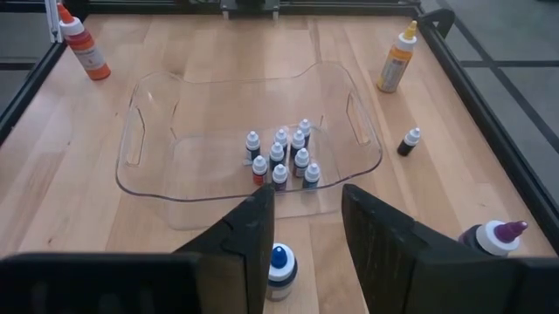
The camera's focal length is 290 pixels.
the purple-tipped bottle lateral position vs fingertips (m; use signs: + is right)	0.180
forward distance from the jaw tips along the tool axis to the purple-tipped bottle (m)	0.116
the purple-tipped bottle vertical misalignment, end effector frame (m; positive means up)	-0.101
